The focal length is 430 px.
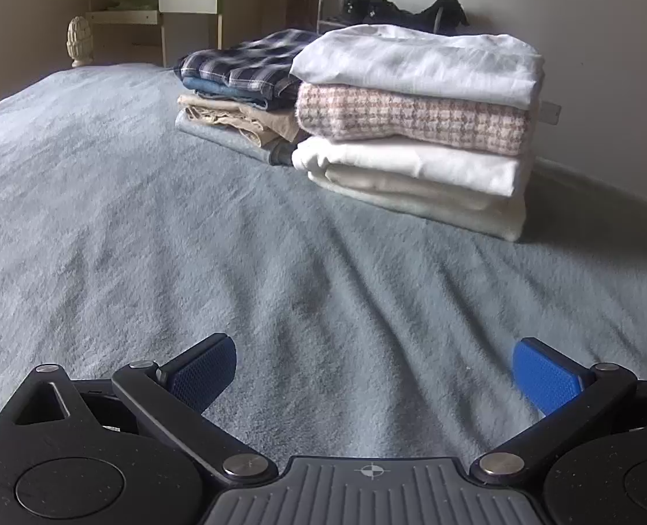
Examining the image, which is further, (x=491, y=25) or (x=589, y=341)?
(x=491, y=25)

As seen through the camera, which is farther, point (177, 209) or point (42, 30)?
point (42, 30)

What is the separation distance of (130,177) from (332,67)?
0.342 m

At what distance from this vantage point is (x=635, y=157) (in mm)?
1447

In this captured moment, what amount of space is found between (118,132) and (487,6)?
1.409 metres

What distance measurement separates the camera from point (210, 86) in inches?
24.28

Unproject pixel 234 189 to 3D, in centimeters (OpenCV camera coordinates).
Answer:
(-12.3, -9.8, 58.0)

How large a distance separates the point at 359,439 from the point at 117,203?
44.1cm

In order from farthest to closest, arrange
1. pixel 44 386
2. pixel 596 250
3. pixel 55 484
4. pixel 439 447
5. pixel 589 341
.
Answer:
1. pixel 596 250
2. pixel 589 341
3. pixel 439 447
4. pixel 44 386
5. pixel 55 484

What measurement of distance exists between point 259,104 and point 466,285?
383mm

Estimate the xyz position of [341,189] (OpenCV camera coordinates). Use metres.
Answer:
(0.024, -0.099, 0.582)

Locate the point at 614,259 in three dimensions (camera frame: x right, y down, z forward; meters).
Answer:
(0.407, 0.000, 0.512)

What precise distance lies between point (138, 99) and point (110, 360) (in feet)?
2.144

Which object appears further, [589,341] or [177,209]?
[177,209]

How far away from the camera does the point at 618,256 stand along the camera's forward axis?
51.8cm

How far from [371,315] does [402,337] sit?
4.0 centimetres

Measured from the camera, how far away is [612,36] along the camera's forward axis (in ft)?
3.985

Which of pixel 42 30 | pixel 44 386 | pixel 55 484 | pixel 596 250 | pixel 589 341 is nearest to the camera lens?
pixel 55 484

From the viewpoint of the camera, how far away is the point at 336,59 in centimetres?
46.1

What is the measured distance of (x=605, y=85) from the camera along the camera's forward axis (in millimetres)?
1343

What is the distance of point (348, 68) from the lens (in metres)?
0.452

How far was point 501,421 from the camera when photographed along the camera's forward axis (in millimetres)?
359

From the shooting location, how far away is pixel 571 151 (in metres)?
1.571
